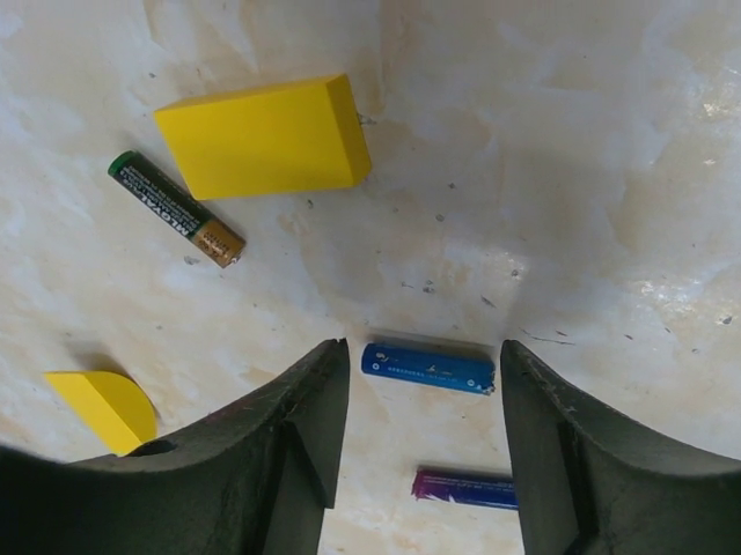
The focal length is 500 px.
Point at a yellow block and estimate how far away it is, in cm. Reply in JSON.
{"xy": [270, 139], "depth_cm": 11.9}
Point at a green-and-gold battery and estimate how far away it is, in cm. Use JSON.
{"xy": [133, 170], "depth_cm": 14.3}
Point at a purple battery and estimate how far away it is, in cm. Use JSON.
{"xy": [444, 486], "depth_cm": 19.5}
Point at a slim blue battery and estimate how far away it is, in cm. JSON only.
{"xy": [444, 370], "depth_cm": 15.7}
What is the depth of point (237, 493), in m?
0.062
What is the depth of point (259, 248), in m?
0.157
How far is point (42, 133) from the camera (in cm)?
15.3
